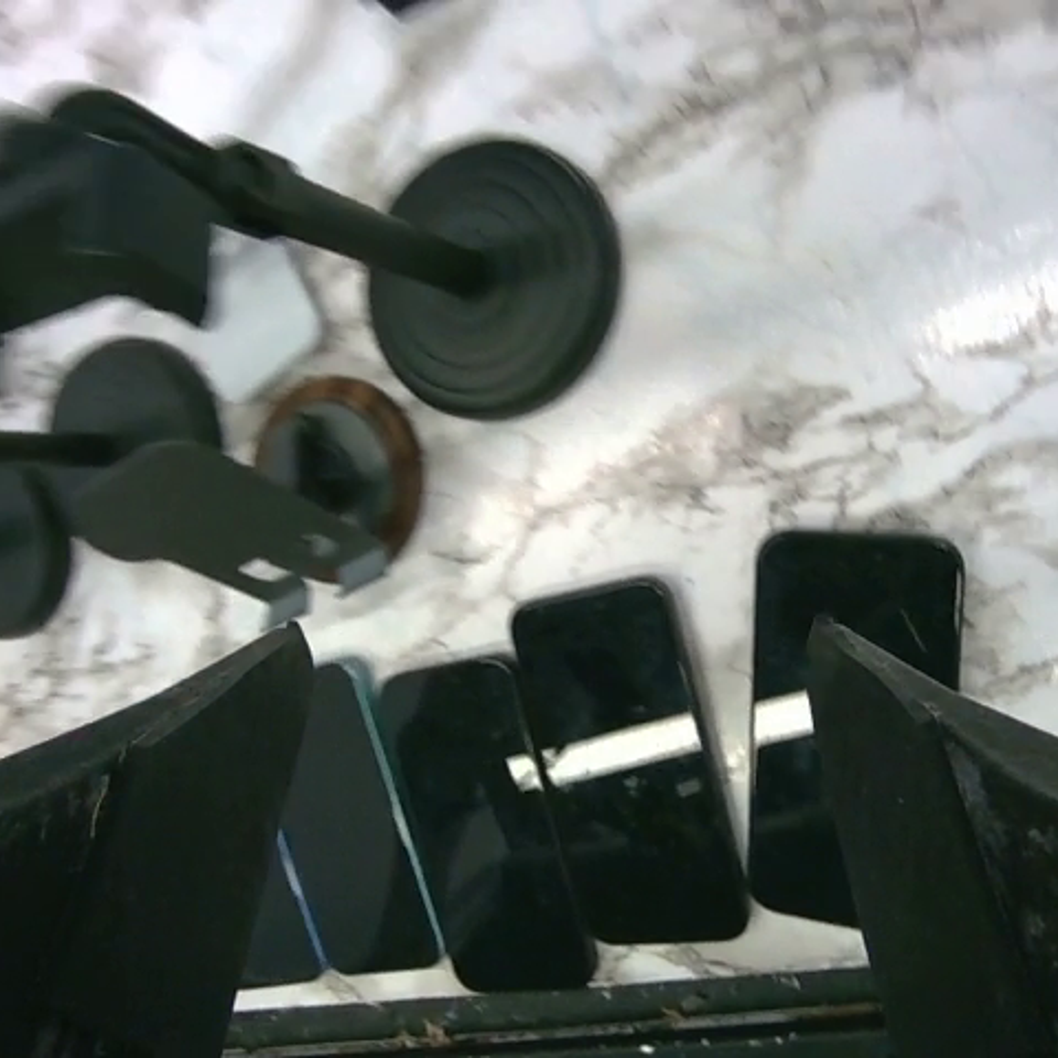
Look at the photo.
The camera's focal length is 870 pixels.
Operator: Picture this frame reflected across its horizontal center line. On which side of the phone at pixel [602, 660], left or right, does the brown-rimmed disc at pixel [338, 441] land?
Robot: left
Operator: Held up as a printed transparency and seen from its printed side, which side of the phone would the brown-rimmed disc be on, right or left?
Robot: left
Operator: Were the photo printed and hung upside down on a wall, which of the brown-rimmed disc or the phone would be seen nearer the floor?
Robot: the brown-rimmed disc
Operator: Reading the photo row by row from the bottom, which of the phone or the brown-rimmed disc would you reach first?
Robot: the phone
